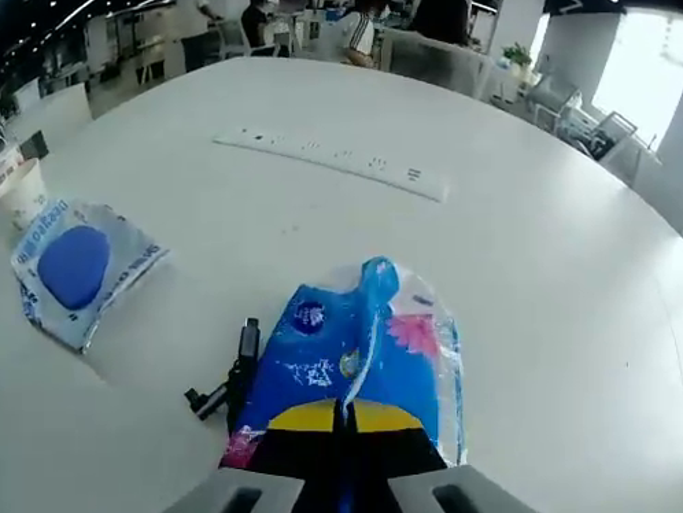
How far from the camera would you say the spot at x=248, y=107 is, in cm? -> around 41.8 centimeters
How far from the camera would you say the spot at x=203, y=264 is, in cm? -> around 20.0 centimeters
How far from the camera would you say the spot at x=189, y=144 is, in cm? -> around 32.6 centimeters
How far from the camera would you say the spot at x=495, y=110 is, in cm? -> around 63.9 centimeters
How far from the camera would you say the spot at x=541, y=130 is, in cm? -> around 62.3 centimeters
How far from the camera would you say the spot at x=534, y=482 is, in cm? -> around 10.8 centimeters
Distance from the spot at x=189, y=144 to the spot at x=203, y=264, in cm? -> around 22.1 centimeters
